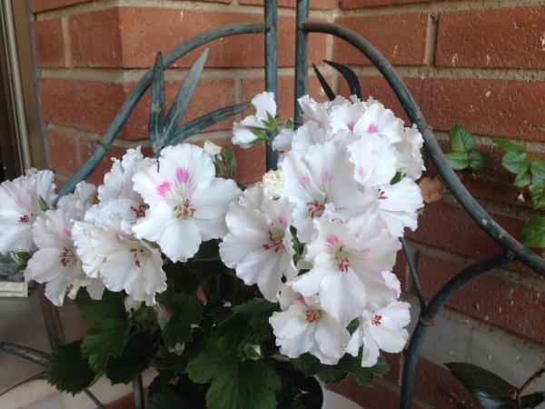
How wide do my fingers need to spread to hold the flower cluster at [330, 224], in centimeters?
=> 10.1 centimeters
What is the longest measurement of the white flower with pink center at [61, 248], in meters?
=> 0.073 meters
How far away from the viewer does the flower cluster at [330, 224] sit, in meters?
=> 0.399 meters
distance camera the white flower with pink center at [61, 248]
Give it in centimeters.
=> 46.2 centimeters
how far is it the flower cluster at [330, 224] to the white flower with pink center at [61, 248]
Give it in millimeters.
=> 169 millimeters
